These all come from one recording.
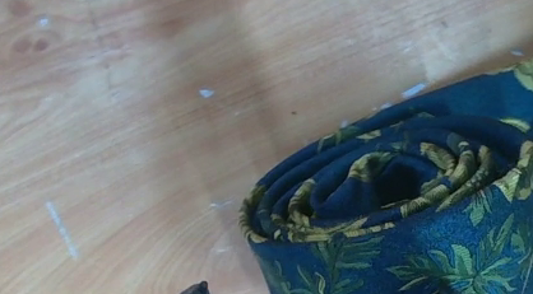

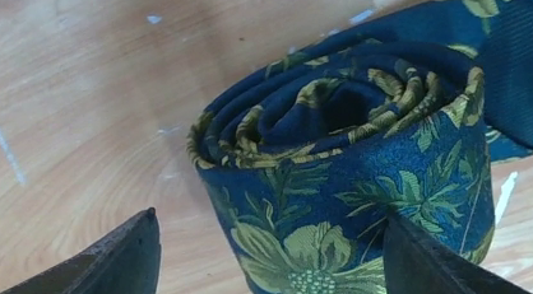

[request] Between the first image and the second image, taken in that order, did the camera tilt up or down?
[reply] Down
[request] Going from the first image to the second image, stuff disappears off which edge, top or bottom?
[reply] Top
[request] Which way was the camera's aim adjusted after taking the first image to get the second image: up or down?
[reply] Down
